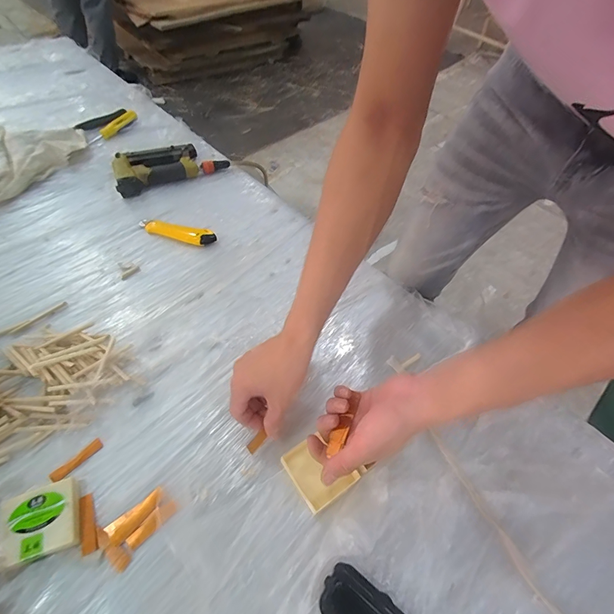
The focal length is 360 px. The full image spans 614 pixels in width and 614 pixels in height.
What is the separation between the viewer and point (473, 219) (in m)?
0.574

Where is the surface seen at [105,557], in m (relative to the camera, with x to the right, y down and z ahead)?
(-0.217, 0.269, 0.377)

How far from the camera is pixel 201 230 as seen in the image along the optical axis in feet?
2.209

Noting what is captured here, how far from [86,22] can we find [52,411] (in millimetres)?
2624

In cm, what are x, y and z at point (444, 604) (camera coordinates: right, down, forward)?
(14.4, 31.3, 38.8)

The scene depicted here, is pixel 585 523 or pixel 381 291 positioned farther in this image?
pixel 381 291

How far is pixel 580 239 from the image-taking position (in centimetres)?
49.3

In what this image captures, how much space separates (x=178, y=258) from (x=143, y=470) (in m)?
0.364

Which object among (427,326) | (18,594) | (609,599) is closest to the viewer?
(18,594)

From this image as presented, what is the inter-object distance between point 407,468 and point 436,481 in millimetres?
36

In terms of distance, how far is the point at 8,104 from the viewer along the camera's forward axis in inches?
36.78

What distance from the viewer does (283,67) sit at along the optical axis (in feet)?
8.115

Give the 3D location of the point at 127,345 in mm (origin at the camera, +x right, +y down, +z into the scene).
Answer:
(-272, 58, 530)

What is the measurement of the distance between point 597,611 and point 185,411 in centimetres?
51.8

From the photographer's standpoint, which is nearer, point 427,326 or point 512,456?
point 512,456

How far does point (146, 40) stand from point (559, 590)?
2.571m

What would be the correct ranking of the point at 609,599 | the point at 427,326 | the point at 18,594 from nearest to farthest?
the point at 18,594 < the point at 609,599 < the point at 427,326

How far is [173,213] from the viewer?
72.2 centimetres

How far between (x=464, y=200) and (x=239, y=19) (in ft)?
8.141

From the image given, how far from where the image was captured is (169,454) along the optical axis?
17.59 inches

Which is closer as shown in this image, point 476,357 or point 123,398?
point 476,357

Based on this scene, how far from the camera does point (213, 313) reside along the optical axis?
1.925 feet

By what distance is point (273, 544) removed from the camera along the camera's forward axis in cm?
40.2
